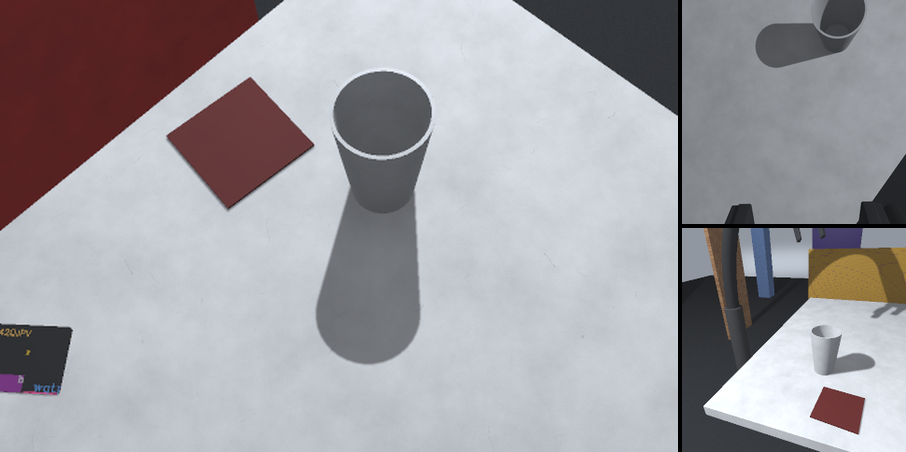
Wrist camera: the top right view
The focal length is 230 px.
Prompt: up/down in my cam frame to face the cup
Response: up

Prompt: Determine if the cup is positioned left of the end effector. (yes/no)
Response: no

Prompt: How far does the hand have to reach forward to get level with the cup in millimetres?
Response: 358 mm

